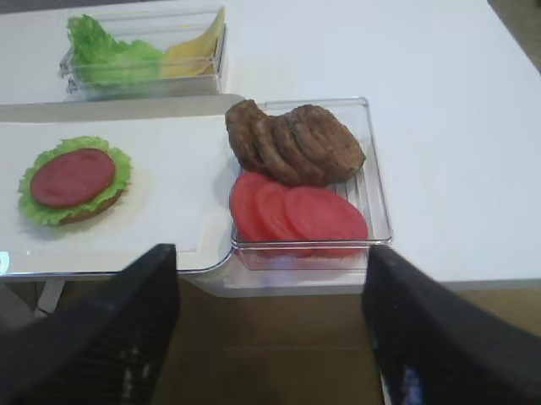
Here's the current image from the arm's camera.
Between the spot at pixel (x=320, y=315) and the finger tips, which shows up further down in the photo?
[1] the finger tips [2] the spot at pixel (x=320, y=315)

2

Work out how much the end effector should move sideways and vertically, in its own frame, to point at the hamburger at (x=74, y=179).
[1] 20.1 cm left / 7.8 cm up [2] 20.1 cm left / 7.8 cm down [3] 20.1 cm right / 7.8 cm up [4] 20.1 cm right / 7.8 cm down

2

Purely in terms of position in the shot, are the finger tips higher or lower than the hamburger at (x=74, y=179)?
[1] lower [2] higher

1

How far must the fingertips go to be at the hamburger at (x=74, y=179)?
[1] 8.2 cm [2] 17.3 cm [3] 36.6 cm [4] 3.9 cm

3

